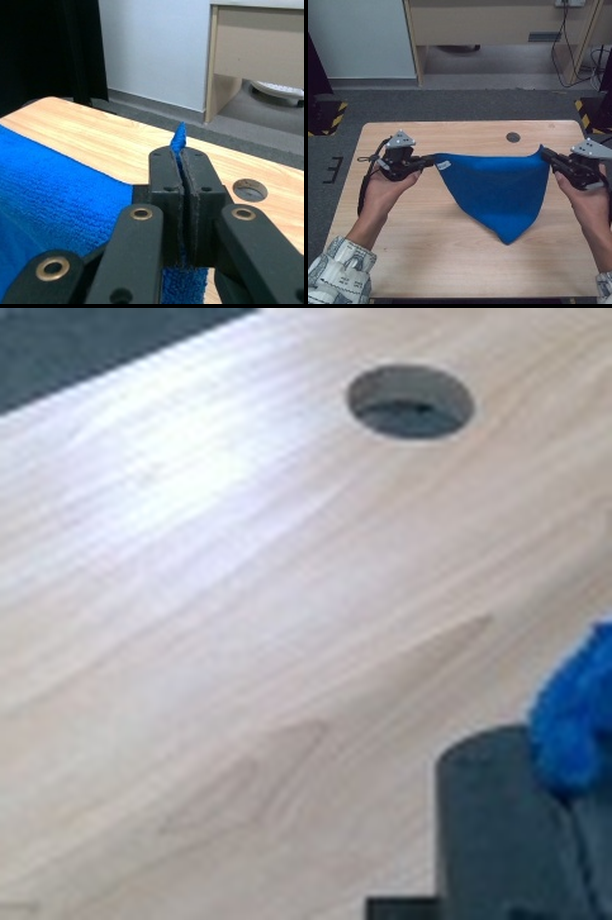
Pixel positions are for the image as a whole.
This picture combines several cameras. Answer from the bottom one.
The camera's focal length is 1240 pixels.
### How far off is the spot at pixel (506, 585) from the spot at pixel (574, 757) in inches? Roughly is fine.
13

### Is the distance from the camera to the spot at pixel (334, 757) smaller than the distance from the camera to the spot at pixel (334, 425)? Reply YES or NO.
YES

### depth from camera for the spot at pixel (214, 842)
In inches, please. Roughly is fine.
13

